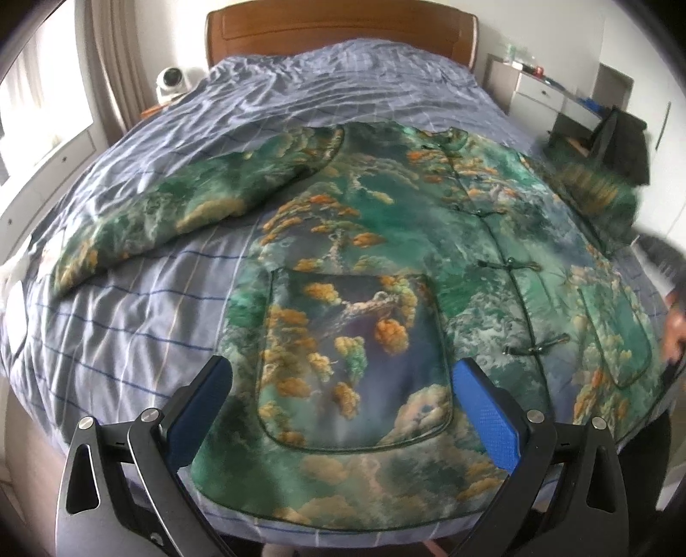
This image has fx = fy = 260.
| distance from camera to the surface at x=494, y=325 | 19.1 cm |
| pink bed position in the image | Pink bed not visible |
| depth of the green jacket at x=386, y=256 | 23.3 cm |
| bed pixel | x=128, y=325 |
